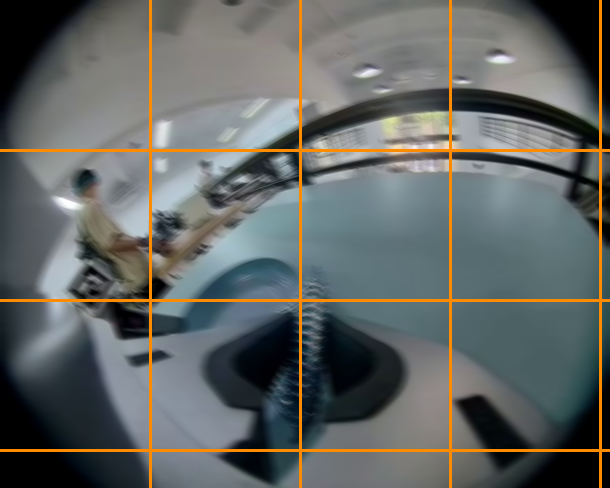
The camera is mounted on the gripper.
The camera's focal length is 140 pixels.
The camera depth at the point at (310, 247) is 29 cm.
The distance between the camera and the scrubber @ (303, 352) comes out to 8 cm.
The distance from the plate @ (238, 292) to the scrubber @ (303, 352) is 20 cm.
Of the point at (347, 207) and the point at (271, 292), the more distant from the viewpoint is the point at (347, 207).
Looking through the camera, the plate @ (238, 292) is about 24 cm away.
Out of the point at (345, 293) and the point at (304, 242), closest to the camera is the point at (345, 293).
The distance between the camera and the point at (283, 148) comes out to 68 cm.
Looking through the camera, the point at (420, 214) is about 24 cm away.
